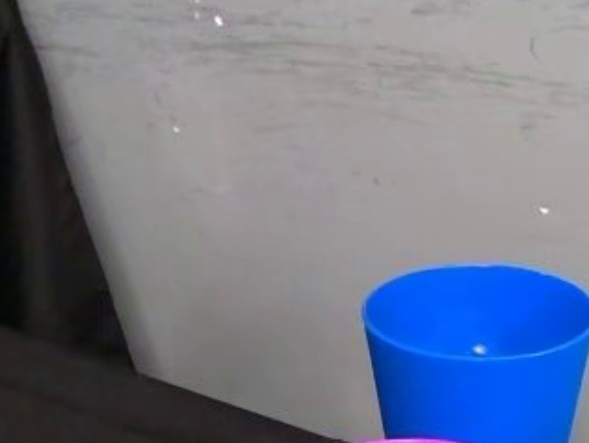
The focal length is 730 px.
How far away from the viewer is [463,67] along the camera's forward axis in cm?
56.6

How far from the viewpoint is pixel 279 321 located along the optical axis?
0.814m

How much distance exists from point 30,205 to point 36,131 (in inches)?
3.39

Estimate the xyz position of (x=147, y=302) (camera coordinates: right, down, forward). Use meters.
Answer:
(-0.187, 0.105, 0.952)

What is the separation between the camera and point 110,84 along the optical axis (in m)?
0.826

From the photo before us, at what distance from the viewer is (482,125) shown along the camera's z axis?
575mm

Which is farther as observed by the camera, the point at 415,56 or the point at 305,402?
the point at 305,402

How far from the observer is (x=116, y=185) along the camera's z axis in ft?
2.925

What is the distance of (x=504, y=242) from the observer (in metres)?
0.602

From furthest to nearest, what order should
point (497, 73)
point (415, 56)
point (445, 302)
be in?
1. point (415, 56)
2. point (497, 73)
3. point (445, 302)

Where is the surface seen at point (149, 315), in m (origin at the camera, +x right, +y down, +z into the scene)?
(-0.187, 0.123, 0.960)

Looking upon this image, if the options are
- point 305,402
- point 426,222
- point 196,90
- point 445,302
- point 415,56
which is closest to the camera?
point 445,302

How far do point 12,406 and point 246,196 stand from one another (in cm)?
34.4

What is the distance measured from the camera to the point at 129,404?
47.2cm

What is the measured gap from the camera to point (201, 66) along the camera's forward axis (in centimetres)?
73.4

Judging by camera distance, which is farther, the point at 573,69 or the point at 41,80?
the point at 41,80

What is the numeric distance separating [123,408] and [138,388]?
2.2cm

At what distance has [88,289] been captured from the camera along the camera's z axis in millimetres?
905

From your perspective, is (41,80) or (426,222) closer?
(426,222)

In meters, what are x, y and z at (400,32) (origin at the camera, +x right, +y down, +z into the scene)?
(0.085, -0.149, 0.588)

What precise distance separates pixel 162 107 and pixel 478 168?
357 mm

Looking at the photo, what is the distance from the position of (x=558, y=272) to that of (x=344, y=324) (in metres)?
0.247

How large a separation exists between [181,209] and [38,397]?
0.373 m
